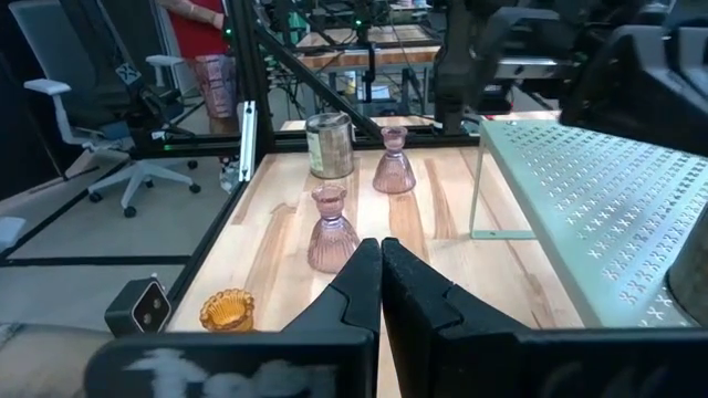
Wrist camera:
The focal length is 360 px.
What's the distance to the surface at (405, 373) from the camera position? About 8.1cm.
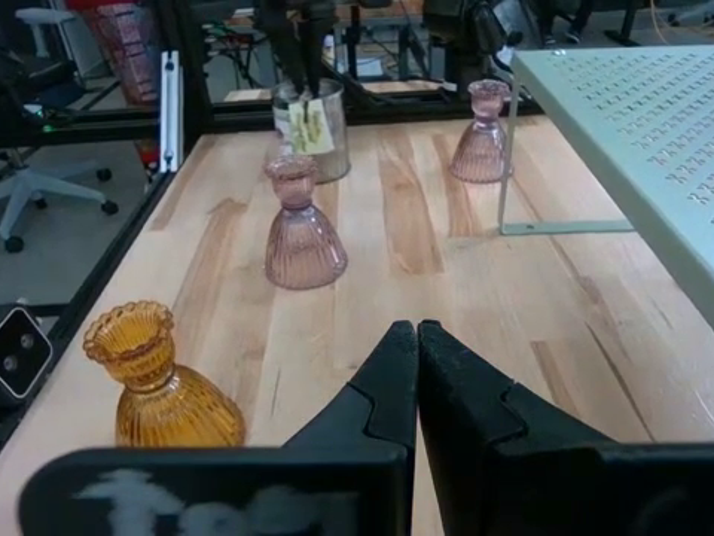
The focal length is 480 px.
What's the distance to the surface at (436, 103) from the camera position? About 64.7cm.
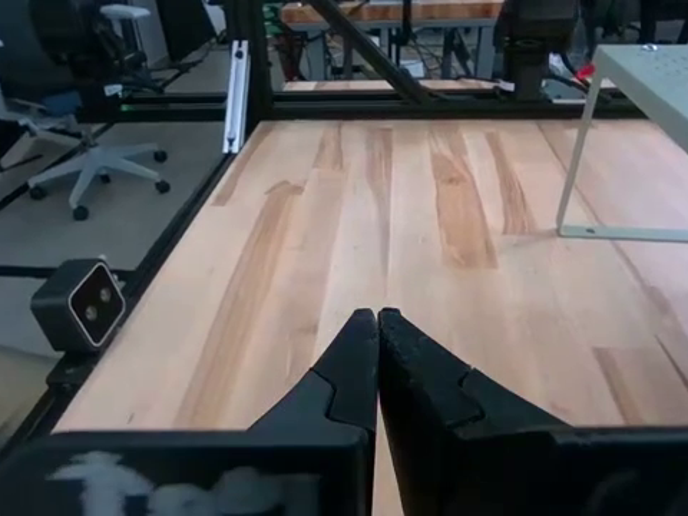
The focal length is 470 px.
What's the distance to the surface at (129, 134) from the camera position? About 279.7cm.
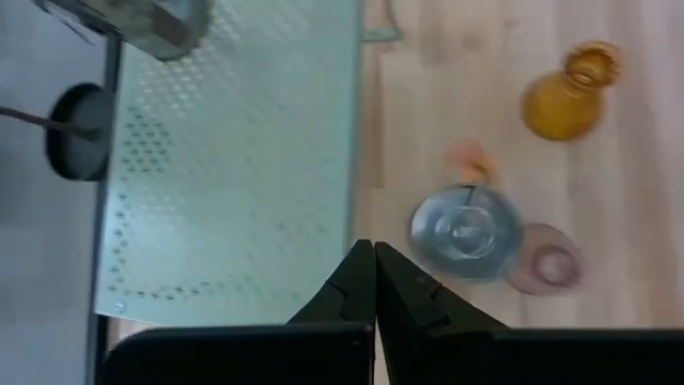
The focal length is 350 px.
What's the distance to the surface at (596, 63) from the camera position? About 26.9cm.
